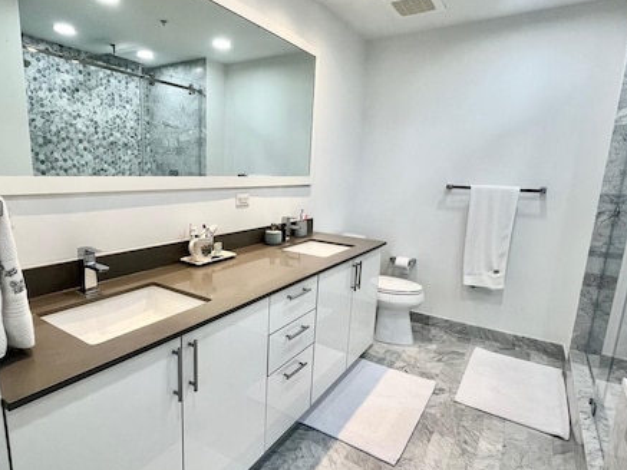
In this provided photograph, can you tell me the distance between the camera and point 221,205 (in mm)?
2024

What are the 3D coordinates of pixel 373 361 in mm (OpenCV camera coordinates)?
(401, 895, 2668)

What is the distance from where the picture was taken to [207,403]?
3.86ft

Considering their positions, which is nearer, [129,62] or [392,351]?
[129,62]

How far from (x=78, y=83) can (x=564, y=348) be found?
3.43 m

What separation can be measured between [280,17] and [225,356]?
6.37ft

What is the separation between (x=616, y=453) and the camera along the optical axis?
1.44 metres

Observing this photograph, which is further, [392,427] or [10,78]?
[392,427]

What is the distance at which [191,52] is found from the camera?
6.27 ft

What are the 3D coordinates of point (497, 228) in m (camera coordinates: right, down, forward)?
(1.31, -0.04, 2.93)

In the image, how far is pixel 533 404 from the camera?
2.35 meters

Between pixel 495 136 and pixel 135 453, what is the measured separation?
2956 mm

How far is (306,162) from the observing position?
267 cm

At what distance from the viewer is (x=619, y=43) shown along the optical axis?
2579mm

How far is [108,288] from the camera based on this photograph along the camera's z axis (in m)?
1.36

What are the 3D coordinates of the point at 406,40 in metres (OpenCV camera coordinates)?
(0.70, -1.52, 3.10)

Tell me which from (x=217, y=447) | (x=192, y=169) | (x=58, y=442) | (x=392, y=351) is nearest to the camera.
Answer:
(x=58, y=442)

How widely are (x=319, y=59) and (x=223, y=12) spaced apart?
2.90ft

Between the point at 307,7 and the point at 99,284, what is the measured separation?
210 cm

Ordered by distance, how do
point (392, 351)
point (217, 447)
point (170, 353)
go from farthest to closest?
point (392, 351) → point (217, 447) → point (170, 353)

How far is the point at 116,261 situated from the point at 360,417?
1.51 m

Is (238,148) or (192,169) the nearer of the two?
(192,169)

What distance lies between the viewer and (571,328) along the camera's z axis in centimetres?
283
